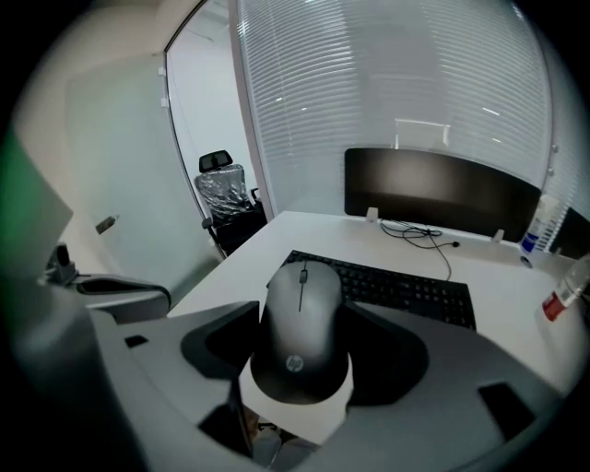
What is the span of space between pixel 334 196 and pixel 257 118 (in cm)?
48.7

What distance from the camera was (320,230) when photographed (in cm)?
48.3

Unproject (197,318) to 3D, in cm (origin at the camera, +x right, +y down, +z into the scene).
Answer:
(-4.8, 3.9, 5.1)

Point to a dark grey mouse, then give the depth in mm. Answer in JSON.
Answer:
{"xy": [304, 333], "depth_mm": 74}

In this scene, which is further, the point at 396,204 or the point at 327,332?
the point at 396,204

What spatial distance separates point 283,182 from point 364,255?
0.47m

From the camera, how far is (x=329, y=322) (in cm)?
8.2

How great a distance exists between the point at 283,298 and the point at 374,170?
0.46 m

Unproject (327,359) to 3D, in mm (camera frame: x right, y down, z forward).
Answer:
(17, 73, 66)

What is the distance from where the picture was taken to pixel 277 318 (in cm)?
8.3

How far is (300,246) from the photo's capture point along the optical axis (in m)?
0.43

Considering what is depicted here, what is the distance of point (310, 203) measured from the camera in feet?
1.99

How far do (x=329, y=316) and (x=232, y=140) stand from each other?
88.81 inches

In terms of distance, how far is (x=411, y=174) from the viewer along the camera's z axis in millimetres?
334

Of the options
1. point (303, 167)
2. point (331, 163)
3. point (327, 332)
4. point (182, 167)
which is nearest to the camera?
point (327, 332)

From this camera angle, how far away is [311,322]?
0.08 m

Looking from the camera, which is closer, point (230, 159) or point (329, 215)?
point (329, 215)

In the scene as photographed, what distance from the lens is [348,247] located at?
1.273 feet
